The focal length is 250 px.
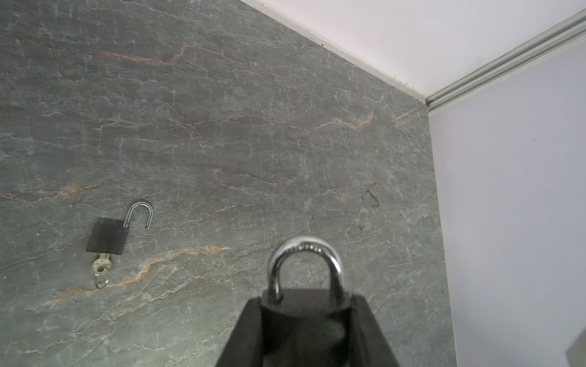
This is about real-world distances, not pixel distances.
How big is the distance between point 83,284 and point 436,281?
60.9cm

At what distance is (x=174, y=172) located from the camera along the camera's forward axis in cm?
33.9

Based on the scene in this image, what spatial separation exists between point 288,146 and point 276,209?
0.346 ft

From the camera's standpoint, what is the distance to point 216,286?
33.7 centimetres

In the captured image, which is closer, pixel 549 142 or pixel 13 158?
pixel 13 158

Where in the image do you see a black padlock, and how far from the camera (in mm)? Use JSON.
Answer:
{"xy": [304, 332], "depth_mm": 81}

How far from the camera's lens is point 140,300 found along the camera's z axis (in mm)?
296

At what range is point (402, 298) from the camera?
1.618 feet

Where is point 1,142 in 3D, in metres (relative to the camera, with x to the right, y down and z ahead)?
(-0.298, -0.040, 0.266)

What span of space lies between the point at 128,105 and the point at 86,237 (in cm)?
15.6

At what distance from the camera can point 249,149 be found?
15.71 inches

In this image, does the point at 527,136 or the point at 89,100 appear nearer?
the point at 89,100

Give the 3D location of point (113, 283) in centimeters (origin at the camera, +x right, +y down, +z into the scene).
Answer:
(-19.6, 10.1, 28.8)

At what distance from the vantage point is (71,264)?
275 mm

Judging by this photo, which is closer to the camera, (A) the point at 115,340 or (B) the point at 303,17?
(A) the point at 115,340

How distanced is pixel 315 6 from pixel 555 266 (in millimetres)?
646

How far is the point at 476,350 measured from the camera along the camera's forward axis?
52.4cm

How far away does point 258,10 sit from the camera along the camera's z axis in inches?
18.33
